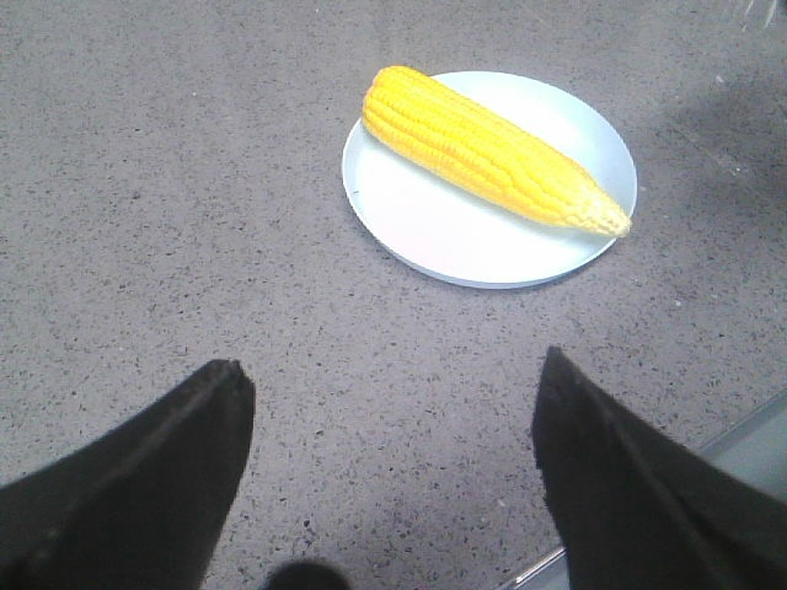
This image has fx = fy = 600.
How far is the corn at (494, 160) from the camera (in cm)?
36.4
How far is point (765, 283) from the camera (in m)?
0.35
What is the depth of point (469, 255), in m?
0.36
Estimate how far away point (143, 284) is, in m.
0.35
